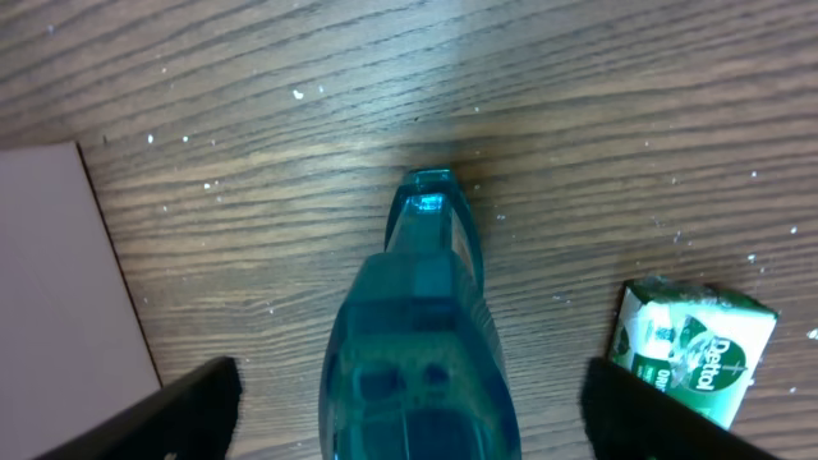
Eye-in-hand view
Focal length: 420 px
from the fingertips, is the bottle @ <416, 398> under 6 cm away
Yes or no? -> Yes
